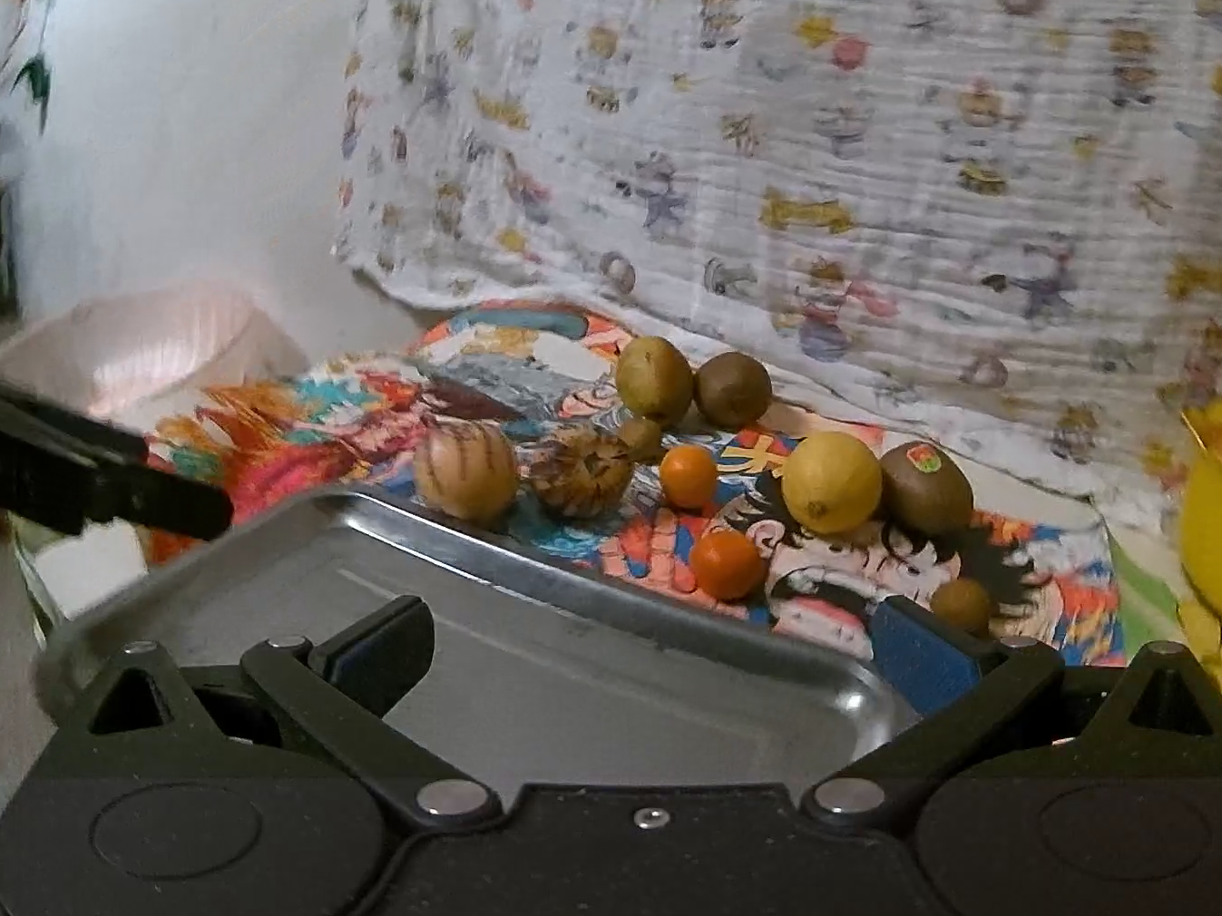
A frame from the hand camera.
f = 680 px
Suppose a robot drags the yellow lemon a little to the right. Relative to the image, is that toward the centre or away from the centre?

away from the centre

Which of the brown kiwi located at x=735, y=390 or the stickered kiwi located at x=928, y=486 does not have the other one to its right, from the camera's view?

the stickered kiwi

